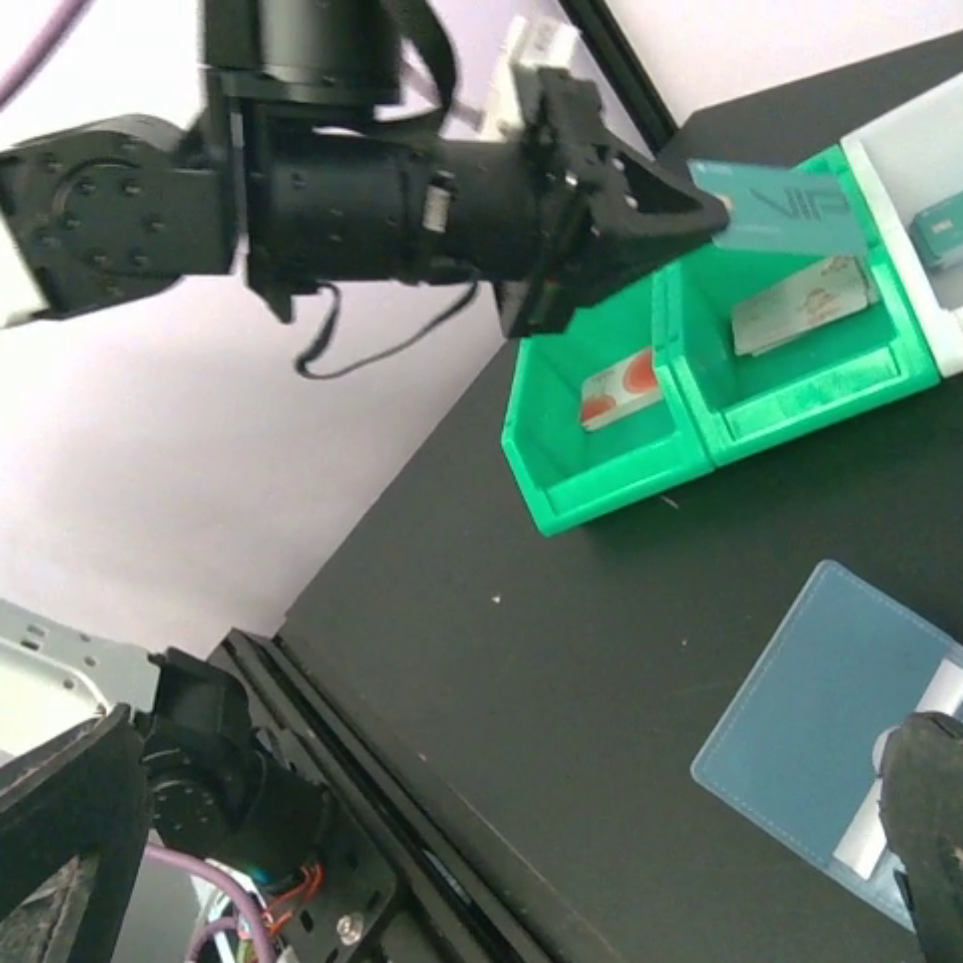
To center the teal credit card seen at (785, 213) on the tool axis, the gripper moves 0.130 meters to the right and 0.026 meters up.
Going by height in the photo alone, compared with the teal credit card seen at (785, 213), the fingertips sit lower.
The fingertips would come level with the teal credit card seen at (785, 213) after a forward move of 0.317 meters.
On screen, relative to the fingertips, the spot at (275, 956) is lower.
